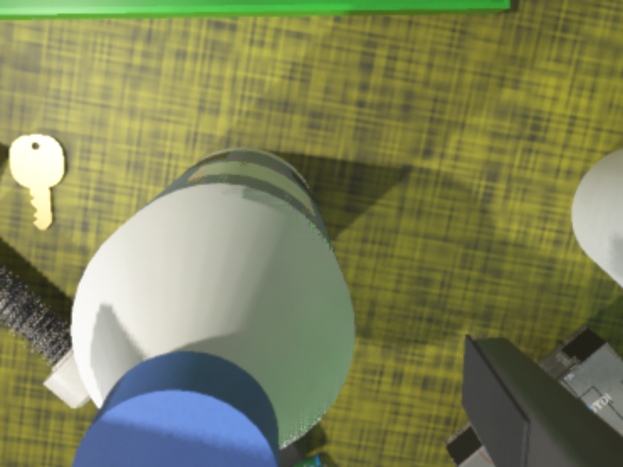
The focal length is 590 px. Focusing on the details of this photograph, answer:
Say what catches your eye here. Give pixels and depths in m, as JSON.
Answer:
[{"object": "key", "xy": [39, 172], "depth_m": 0.251}, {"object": "bottle", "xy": [195, 414], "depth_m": 0.085}, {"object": "bolt", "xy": [12, 309], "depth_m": 0.245}]

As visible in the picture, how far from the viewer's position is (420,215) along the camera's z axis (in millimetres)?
268

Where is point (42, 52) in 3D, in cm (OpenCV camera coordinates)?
(-11.4, -7.6, 24.2)

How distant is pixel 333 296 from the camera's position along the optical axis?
0.13 meters

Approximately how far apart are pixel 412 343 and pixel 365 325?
0.078 feet

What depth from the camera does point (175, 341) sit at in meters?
0.10

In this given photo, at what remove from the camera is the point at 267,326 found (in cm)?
11.3

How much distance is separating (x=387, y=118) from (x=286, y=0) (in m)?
0.07

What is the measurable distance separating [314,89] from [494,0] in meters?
0.08

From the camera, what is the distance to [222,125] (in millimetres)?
254

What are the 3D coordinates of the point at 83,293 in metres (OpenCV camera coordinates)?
(-0.051, 0.013, 0.133)

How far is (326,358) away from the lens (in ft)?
0.42

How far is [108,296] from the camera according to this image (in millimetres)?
122

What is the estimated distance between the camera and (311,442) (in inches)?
11.44
